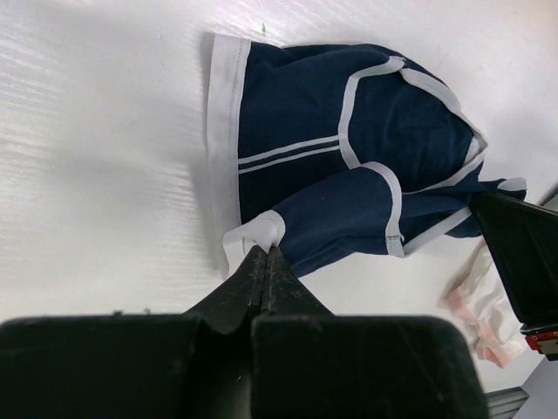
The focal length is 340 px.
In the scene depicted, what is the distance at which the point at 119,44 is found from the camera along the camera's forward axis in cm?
14.6

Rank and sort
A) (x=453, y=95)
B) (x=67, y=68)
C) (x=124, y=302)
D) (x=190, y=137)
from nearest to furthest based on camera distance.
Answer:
(x=67, y=68), (x=190, y=137), (x=124, y=302), (x=453, y=95)

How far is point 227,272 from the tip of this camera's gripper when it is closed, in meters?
0.087

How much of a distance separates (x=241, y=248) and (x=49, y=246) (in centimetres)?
10.0

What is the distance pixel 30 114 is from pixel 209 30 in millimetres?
87

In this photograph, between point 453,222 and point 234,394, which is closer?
point 234,394

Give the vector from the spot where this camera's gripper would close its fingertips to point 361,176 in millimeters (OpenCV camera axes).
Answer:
(47, -36, 28)

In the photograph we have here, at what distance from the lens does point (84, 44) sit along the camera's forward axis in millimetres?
141

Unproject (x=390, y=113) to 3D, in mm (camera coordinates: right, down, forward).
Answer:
(71, -66, 222)

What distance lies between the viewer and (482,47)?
23.2cm

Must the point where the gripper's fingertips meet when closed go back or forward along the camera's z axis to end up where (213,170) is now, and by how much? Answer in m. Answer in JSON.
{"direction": "forward", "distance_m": 0.041}

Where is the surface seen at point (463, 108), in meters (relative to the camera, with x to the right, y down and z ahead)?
(0.135, -0.078, 0.250)

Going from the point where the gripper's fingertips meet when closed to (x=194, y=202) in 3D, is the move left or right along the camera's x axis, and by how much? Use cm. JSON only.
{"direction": "left", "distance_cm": 4.4}

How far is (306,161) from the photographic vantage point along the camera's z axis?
213mm

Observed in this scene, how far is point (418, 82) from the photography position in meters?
0.214

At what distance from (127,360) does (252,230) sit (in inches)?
4.56

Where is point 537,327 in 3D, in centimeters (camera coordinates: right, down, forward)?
(13.6, 6.0, 17.9)

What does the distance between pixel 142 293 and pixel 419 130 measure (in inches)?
8.45

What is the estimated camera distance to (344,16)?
0.599 feet

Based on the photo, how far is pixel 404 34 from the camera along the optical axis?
20.2cm

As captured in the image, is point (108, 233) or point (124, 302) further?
point (124, 302)

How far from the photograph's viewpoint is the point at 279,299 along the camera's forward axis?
0.085 m

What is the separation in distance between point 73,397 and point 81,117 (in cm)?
15.5

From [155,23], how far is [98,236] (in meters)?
0.110

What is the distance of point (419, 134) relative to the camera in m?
0.241

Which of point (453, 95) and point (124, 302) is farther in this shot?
point (453, 95)

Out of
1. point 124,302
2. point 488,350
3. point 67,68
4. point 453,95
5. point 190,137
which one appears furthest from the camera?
point 488,350
